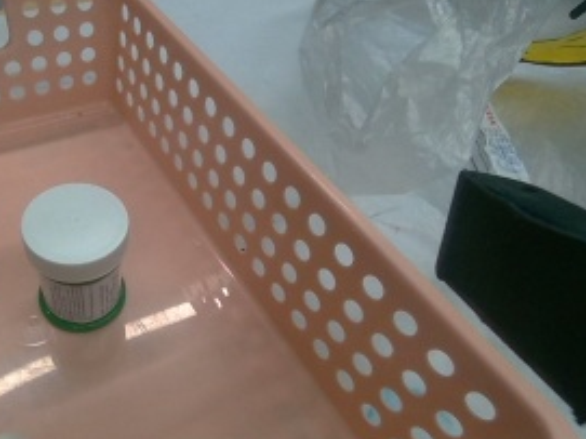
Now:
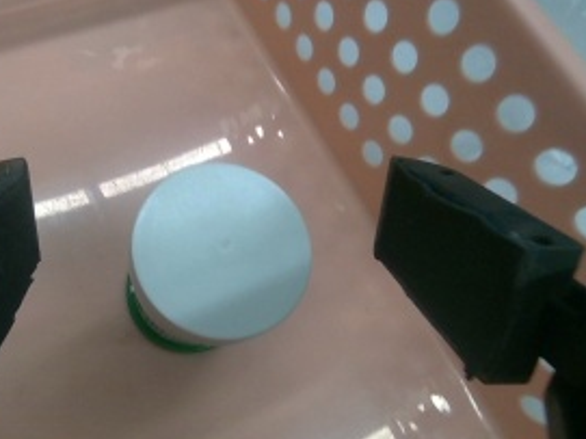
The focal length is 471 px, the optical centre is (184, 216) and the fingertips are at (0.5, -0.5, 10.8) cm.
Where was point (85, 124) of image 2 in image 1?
[23, 198]
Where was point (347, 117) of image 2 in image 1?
[191, 181]
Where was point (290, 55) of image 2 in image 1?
[160, 152]
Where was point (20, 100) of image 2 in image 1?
out of view
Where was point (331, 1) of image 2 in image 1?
[169, 113]
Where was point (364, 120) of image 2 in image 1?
[198, 179]
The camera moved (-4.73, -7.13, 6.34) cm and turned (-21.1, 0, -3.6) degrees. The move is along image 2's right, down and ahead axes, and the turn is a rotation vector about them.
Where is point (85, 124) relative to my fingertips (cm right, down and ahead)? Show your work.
Match in image 1: (23, 198)
Lens distortion: small
Without the rotation = (23, 198) rotated by (21.1, 0, 3.6) degrees = (16, 2)
Parallax in y = 2 − 124 = -122 px
Pixels from centre = 2 − 216 = -214 px
Depth = (focal length × move down − pixels from centre × move ahead) ÷ parallax = (471 × (-7.13) − (-214) × 6.34) ÷ (-122) = (-3358.23 − (-1356.76)) ÷ (-122) = -2001.47 ÷ (-122) = 16.4 cm
Right of the camera = (x − centre x) × depth ÷ focal length = (85 − 184) × 16.4 ÷ 471 = -3.4 cm
Down from the camera = (y − centre y) × depth ÷ focal length = (124 − 216) × 16.4 ÷ 471 = -3.2 cm
Offset = (right, down, depth) − fingertips = (-3.4, -3.2, 16.4) − (0.5, -0.5, 10.8) = (-3.9, -2.7, 5.6) cm
Between the fingers? no
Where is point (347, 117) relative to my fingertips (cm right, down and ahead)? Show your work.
Match in image 1: (191, 181)
Lens distortion: small
Without the rotation = (191, 181) rotated by (21.1, 0, 3.6) degrees = (200, -6)
Parallax in x = 200 − 347 = -147 px
Pixels from centre = 200 − 184 = 16 px
Depth = (focal length × move right − pixels from centre × move ahead) ÷ parallax = (471 × (-4.73) − 16 × 6.34) ÷ (-147) = (-2227.83 − 101.44) ÷ (-147) = -2329.27 ÷ (-147) = 15.8 cm
Right of the camera = (x − centre x) × depth ÷ focal length = (347 − 184) × 15.8 ÷ 471 = 5.5 cm
Down from the camera = (y − centre y) × depth ÷ focal length = (117 − 216) × 15.8 ÷ 471 = -3.3 cm
Offset = (right, down, depth) − fingertips = (5.5, -3.3, 15.8) − (0.5, -0.5, 10.8) = (5.0, -2.8, 5.0) cm
Between the fingers? no
